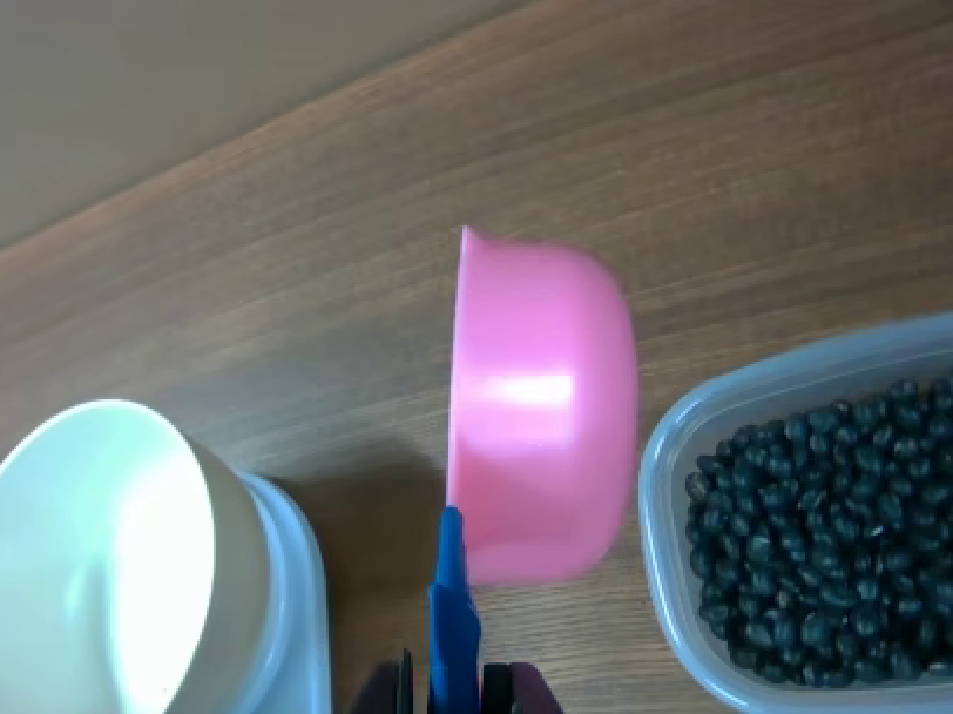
End to end, the pink scoop spans about 6.2 cm.
A gripper closing on the pink scoop needs an opening of about 3.2 cm.
